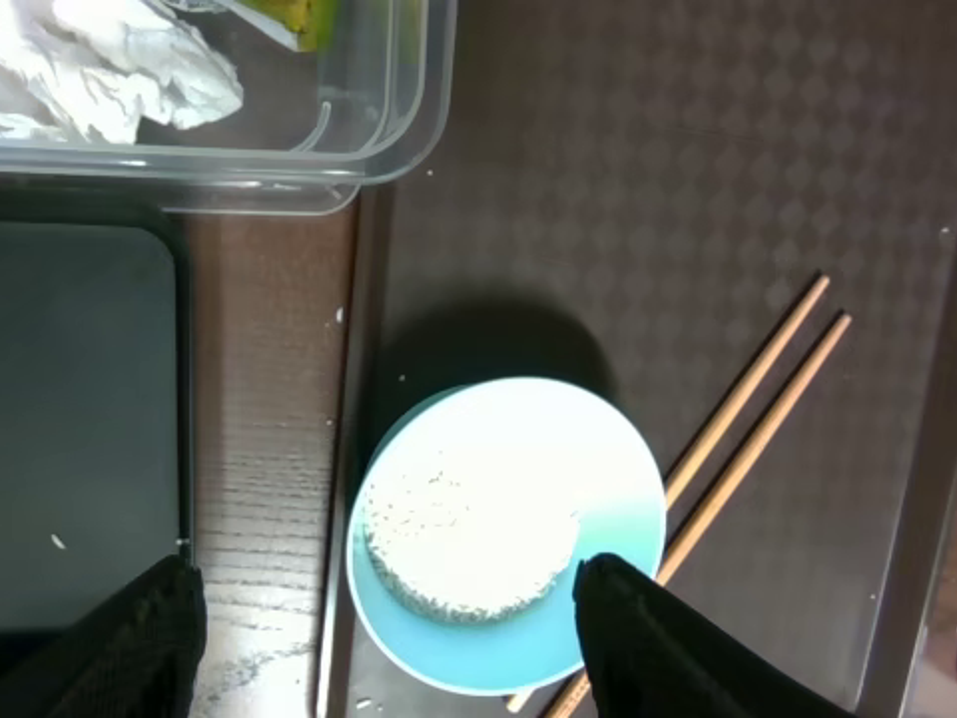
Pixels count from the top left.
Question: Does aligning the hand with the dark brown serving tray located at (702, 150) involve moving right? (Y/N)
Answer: Y.

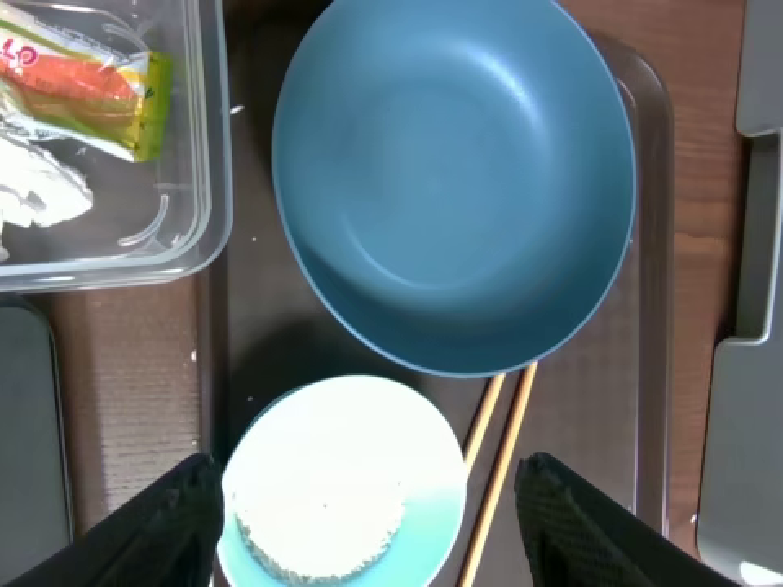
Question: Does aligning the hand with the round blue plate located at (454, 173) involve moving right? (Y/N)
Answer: Y.

